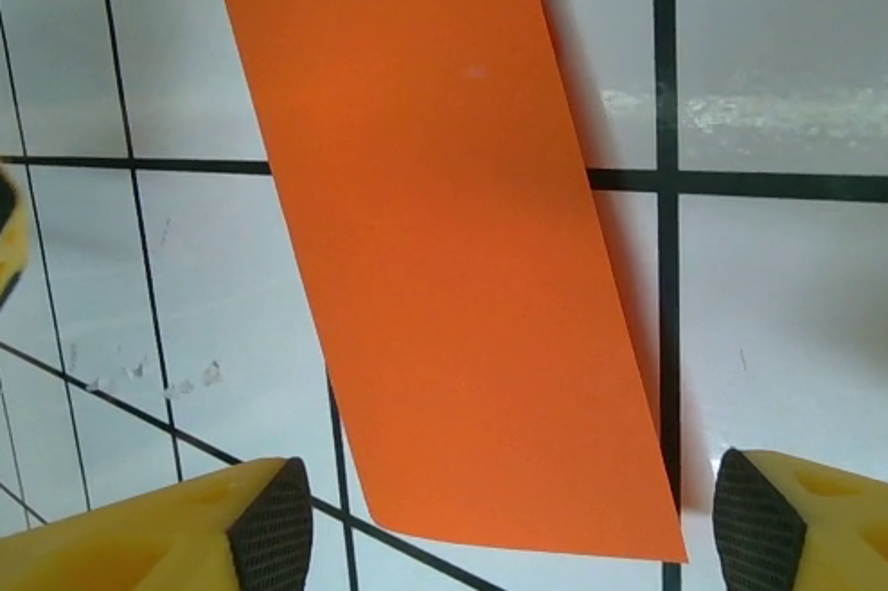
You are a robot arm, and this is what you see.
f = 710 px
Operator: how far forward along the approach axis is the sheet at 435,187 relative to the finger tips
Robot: 0.076 m
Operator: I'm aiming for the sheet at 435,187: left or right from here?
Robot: left
